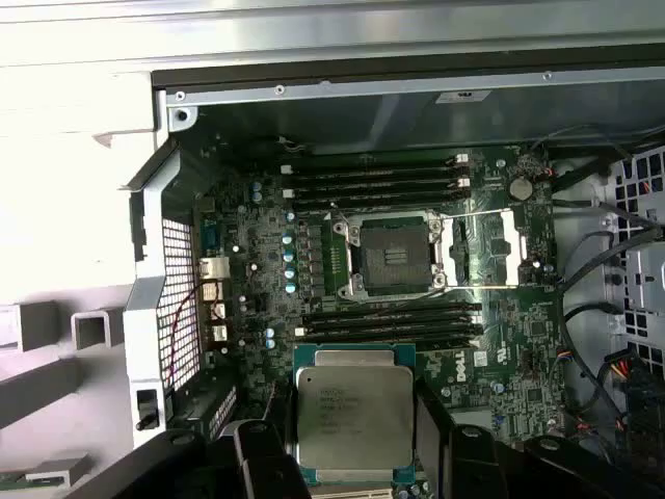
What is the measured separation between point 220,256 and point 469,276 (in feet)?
0.702

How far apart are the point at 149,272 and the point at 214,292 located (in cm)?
10.9

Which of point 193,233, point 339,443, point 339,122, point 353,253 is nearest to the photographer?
point 339,443

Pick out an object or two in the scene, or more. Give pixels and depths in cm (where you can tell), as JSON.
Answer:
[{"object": "cpu cover", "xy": [497, 246]}, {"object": "green motherboard", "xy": [260, 260], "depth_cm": 35.3}]

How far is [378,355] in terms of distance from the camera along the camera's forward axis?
0.504ft

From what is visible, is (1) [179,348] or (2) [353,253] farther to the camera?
(2) [353,253]

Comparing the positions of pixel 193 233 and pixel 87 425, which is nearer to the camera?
pixel 193 233

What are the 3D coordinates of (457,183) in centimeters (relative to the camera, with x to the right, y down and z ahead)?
(10.7, -6.2, 34.6)

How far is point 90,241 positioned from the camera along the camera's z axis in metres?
0.364

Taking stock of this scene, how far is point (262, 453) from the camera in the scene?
0.304 feet

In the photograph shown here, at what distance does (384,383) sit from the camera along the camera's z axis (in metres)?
0.147

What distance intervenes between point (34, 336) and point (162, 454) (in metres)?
0.325

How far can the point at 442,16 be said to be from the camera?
0.384m

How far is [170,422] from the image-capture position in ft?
0.706

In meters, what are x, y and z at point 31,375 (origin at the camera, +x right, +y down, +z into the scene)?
(-0.230, 0.091, 0.313)

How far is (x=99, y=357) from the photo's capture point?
14.18 inches

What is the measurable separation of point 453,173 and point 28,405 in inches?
15.04

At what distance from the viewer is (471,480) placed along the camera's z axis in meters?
0.085
